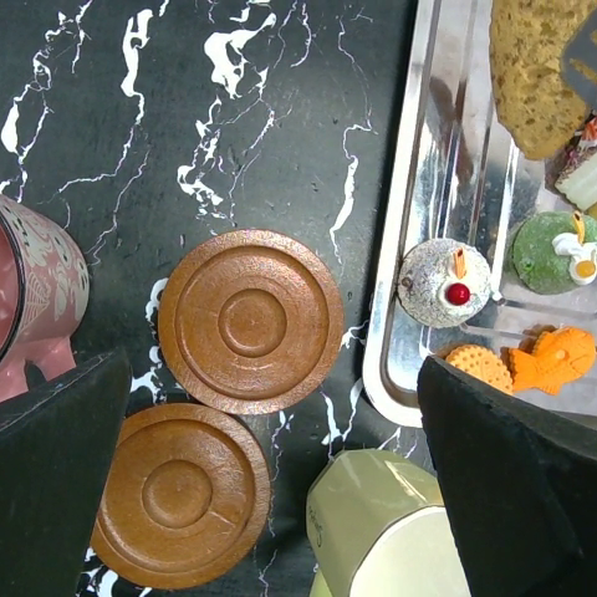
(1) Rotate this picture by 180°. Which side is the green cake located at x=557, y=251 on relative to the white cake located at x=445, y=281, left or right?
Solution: Left
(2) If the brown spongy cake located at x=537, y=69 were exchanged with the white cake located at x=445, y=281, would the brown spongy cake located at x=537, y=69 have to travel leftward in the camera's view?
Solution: Yes
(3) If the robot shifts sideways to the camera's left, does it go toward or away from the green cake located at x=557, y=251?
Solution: Away from
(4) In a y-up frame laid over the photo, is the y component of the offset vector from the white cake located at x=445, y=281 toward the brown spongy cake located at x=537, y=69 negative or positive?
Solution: Positive
